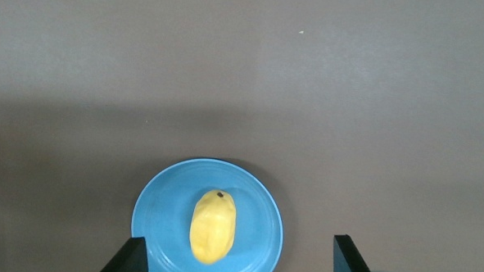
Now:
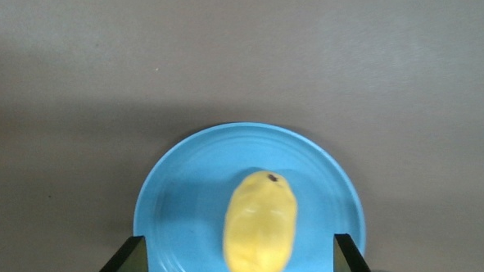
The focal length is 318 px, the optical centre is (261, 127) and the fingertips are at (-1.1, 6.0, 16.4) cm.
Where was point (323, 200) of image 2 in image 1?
[257, 208]
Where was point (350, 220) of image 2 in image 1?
[275, 222]
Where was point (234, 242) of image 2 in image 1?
[195, 235]
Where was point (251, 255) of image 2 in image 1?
[205, 244]
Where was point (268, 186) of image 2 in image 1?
[216, 200]
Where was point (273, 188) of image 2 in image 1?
[219, 202]
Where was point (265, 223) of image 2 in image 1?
[214, 224]
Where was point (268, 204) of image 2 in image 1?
[216, 212]
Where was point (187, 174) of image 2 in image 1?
[168, 190]
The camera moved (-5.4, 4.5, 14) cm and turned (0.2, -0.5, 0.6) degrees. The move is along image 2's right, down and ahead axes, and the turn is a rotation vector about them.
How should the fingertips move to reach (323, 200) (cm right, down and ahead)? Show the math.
Match in image 1: (257, 208)
Lens distortion: small
Corrected for the turn = (257, 208) rotated by (-0.2, 0.5, -0.6) degrees = (261, 209)
Parallax in x = 261 - 323 = -62 px
Pixels from centre = 261 - 261 = 0 px
Depth = (focal length × move right - pixels from centre × move ahead) / parallax = (318 × (-5.4) - 0 × 14) / (-62) = (-1717.2 - 0) / (-62) = -1717.2 / (-62) = 27.7 cm
Right of the camera = (x - centre x) × depth / focal length = (323 - 261) × 27.7 / 318 = 5.4 cm
Down from the camera = (y - centre y) × depth / focal length = (200 - 127) × 27.7 / 318 = 6.4 cm
From the fingertips = (right, down, depth) - fingertips = (5.4, 6.4, 27.7) - (-1.1, 6.0, 16.4) = (6.5, 0.4, 11.3) cm
Would the fingertips close on that exact spot? no
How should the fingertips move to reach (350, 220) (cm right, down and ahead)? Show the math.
Match in image 1: (275, 222)
Lens distortion: small
Corrected for the turn = (275, 222) rotated by (-0.2, 0.5, -0.6) degrees = (279, 223)
Parallax in x = 279 - 350 = -71 px
Pixels from centre = 279 - 261 = 18 px
Depth = (focal length × move right - pixels from centre × move ahead) / parallax = (318 × (-5.4) - 18 × 14) / (-71) = (-1717.2 - 252) / (-71) = -1969.2 / (-71) = 27.7 cm
Right of the camera = (x - centre x) × depth / focal length = (350 - 261) × 27.7 / 318 = 7.8 cm
Down from the camera = (y - centre y) × depth / focal length = (220 - 127) × 27.7 / 318 = 8.1 cm
From the fingertips = (right, down, depth) - fingertips = (7.8, 8.1, 27.7) - (-1.1, 6.0, 16.4) = (8.9, 2.1, 11.3) cm
Would the fingertips close on that exact spot? no
